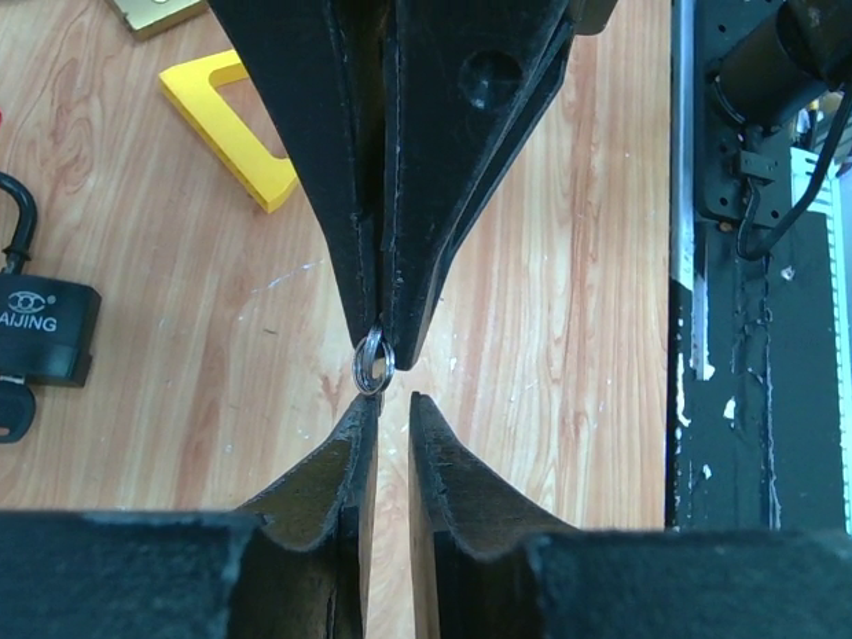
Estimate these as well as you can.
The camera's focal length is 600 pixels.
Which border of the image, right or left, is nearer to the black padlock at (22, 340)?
left

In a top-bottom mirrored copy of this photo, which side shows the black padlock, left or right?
left

